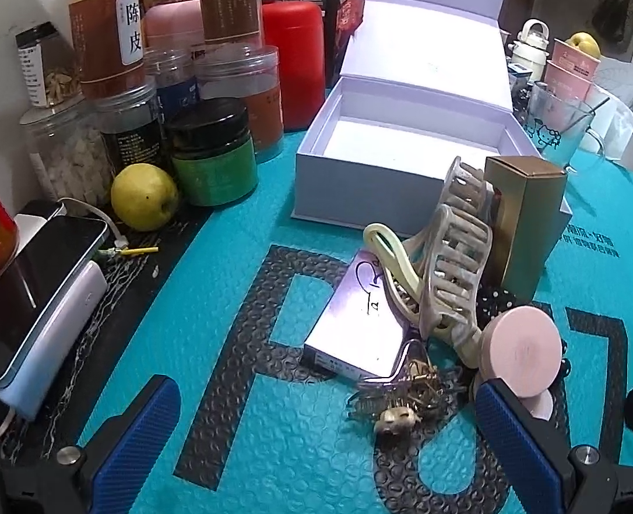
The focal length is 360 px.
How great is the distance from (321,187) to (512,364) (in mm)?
178

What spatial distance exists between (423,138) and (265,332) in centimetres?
31.6

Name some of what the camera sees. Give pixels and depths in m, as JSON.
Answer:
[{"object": "upright gold box", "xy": [527, 225], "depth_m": 0.182}, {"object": "lemon", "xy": [146, 196], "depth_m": 0.247}, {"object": "flat lilac box", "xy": [358, 318], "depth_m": 0.202}, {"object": "red canister", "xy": [294, 62], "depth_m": 0.347}, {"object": "power bank", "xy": [60, 341], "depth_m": 0.178}, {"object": "small metal clip", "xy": [399, 402], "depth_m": 0.158}]

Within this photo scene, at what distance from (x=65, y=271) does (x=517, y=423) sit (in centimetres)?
25.1

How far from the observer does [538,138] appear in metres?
0.350

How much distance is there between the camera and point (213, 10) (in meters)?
0.258

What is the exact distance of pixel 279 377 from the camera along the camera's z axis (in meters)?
0.188

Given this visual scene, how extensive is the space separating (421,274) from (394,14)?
0.437 meters

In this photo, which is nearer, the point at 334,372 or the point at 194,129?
the point at 334,372

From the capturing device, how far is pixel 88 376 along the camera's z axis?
182mm

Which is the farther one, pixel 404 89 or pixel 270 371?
pixel 404 89

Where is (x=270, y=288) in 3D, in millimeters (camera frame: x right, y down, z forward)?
(-30, 21, 236)

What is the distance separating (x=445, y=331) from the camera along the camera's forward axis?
19.3 centimetres

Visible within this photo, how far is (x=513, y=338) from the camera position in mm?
163

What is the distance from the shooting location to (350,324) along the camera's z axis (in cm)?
19.9

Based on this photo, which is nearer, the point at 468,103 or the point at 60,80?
the point at 60,80

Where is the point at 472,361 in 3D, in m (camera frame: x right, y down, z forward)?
(0.090, 0.059, 0.186)

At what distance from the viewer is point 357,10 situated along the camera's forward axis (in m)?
0.424
